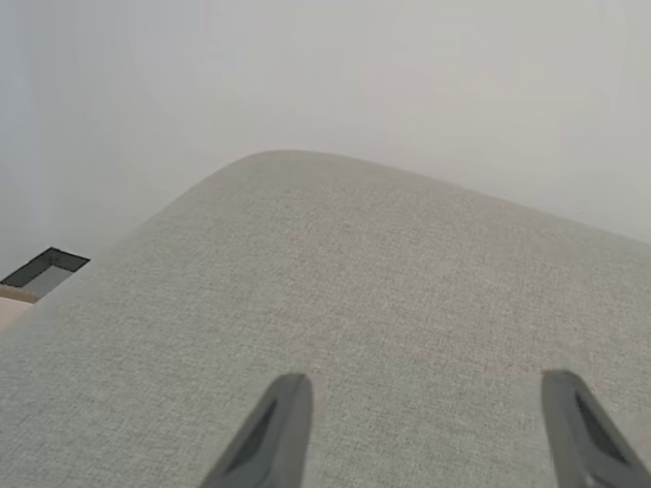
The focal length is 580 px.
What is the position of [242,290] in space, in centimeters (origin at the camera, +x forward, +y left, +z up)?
(35.4, 4.7, -2.7)

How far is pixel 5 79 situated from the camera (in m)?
0.728

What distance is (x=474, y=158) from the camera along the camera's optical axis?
24.45 inches

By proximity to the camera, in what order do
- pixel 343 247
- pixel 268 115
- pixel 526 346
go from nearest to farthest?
pixel 526 346 → pixel 343 247 → pixel 268 115

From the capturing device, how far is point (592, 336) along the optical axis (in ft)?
1.034

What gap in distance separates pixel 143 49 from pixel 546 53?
424 mm

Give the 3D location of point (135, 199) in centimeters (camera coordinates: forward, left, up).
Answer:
(79.1, 23.5, 5.5)

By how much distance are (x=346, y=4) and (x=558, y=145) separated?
0.255m

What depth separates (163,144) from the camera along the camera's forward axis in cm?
73.6

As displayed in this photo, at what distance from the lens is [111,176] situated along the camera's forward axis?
783 mm

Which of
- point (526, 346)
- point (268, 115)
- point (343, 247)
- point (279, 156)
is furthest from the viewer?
point (268, 115)

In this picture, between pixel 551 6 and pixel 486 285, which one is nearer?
pixel 486 285

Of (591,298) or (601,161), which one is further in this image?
(601,161)

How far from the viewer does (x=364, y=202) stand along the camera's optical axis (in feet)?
1.452

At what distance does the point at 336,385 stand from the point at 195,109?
484 millimetres

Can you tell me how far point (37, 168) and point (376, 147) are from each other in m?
0.448

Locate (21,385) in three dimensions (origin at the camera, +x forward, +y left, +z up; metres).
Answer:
(0.283, 0.136, -0.065)

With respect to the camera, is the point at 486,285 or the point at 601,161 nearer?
the point at 486,285

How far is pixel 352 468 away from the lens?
253mm

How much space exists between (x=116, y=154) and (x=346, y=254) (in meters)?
0.473

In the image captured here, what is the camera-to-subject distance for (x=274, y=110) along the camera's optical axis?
666mm

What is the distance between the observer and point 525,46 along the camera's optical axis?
55.2cm

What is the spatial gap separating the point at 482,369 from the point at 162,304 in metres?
0.179
